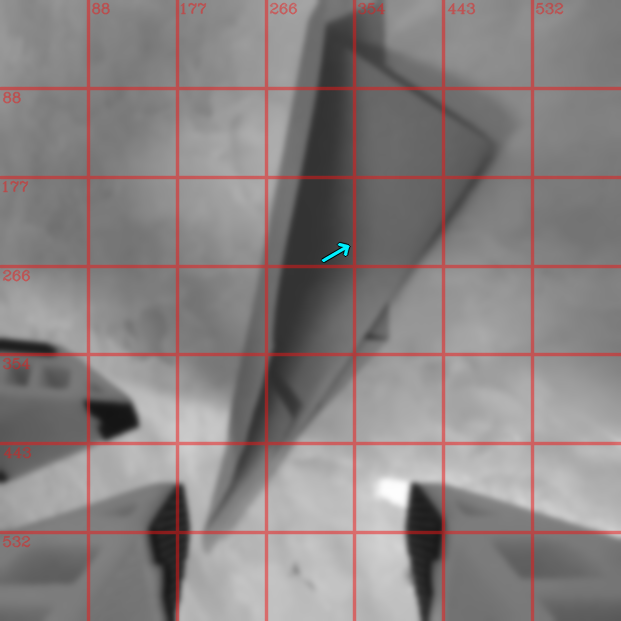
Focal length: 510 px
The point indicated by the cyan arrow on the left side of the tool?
No.
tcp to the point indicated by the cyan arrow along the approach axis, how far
That'd be 80 millimetres.
